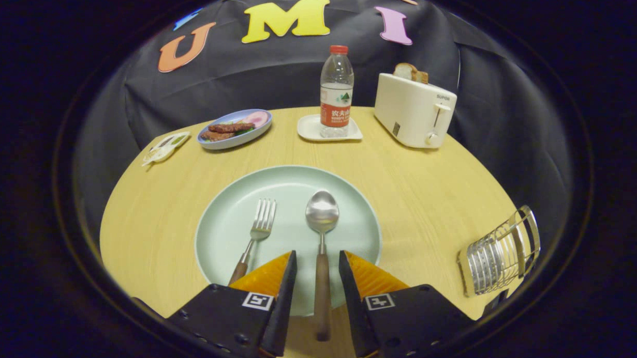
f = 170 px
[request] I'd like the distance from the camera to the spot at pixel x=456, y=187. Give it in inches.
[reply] 9.3
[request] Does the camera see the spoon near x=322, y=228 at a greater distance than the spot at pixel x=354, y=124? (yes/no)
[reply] no
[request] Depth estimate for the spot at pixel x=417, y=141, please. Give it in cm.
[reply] 30.4
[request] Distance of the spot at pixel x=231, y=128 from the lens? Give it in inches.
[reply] 14.0
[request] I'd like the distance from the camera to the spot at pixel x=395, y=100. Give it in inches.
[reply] 12.0
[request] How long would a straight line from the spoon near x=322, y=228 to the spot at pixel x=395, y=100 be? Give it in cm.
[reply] 33.9
